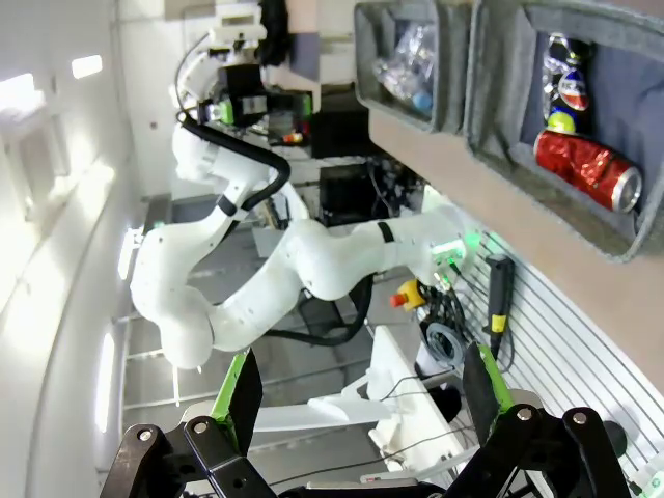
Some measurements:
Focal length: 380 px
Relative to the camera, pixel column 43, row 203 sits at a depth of 220.2 centimeters.
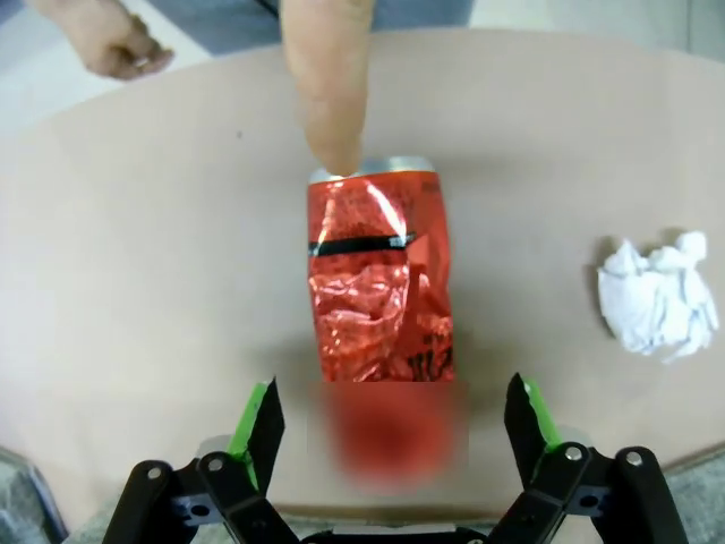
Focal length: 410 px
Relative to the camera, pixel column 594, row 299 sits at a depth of 17.7 centimeters.
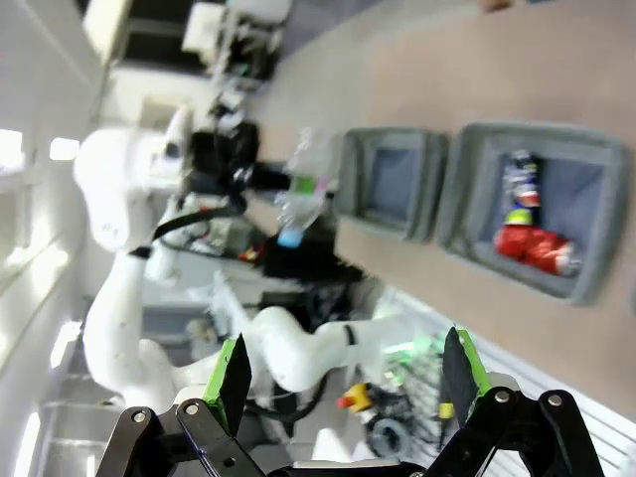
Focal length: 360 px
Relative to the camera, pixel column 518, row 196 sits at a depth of 47.7 centimeters.
